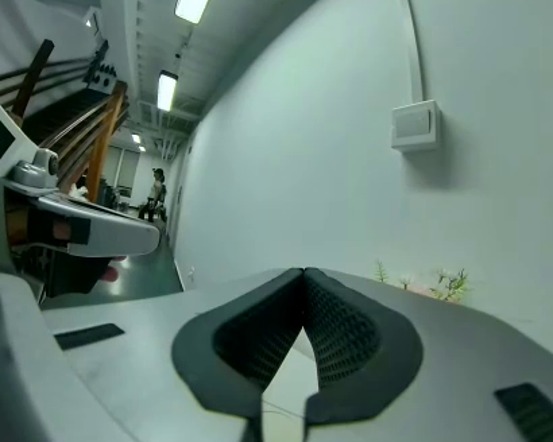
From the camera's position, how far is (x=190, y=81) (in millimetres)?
2273

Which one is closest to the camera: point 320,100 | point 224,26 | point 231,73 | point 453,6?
point 453,6

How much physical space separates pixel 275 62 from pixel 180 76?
6.856 feet

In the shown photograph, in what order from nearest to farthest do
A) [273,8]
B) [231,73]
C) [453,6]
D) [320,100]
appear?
[453,6] → [320,100] → [273,8] → [231,73]

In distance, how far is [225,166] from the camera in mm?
1333

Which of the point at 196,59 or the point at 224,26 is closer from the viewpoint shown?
the point at 224,26

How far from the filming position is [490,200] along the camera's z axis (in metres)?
0.219

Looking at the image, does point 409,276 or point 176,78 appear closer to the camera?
point 409,276

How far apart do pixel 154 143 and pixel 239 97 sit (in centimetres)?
368.7

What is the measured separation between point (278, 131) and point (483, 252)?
0.771 m

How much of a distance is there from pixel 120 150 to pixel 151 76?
2.451m

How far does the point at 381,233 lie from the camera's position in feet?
1.291

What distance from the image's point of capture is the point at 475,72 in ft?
0.653

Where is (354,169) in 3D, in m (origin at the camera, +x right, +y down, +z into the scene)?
(0.186, -0.121, 0.455)

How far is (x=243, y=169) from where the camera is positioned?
3.467 feet

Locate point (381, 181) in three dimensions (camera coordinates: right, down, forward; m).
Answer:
(0.223, -0.079, 0.394)

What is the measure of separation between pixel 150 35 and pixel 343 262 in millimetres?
2730

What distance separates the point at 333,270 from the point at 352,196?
188mm

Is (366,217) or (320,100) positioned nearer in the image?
(366,217)

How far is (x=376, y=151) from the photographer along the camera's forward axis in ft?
1.314

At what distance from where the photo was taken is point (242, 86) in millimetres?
1333

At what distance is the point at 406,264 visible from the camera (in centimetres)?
34.4

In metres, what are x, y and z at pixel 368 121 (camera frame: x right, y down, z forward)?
(0.221, -0.232, 0.416)
